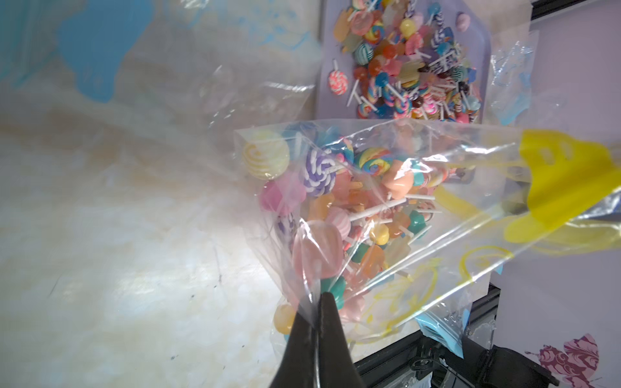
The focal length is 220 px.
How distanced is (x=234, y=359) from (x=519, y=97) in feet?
2.220

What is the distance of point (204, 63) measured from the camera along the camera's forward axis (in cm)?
16.8

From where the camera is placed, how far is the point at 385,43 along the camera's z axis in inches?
9.58

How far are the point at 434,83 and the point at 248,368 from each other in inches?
14.69

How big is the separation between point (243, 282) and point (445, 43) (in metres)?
0.361

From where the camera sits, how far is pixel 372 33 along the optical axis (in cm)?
23.7

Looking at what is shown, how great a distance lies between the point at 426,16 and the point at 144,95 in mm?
354

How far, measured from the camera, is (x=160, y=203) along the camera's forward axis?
162 millimetres

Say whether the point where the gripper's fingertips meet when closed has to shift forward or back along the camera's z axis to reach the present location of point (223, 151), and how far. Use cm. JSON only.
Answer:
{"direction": "forward", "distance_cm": 8.6}

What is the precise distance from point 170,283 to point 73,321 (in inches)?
2.16

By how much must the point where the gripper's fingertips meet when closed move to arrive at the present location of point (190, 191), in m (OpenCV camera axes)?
(-0.096, -0.048, 0.076)

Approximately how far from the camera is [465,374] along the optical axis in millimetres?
384

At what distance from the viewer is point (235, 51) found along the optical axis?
179 mm

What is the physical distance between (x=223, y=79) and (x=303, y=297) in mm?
166

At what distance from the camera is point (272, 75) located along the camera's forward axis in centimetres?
19.7

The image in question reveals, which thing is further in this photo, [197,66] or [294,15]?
[294,15]

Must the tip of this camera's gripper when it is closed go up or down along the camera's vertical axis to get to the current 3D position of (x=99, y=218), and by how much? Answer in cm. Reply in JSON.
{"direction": "up", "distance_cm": 3.1}

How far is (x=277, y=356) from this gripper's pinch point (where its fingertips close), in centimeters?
18.4

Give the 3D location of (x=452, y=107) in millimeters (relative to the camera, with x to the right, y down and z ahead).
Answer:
(205, -109, 317)

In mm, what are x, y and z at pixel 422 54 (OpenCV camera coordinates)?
(139, -157, 272)

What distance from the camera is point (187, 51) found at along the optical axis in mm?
161

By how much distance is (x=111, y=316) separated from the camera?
153mm

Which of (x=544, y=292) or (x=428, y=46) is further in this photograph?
(x=544, y=292)

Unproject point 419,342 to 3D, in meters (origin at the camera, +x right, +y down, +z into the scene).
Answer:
(0.194, 0.261, 0.391)

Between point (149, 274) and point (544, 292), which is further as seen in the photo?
point (544, 292)

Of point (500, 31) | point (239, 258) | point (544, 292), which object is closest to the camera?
point (239, 258)

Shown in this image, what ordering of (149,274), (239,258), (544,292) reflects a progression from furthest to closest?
(544,292)
(239,258)
(149,274)
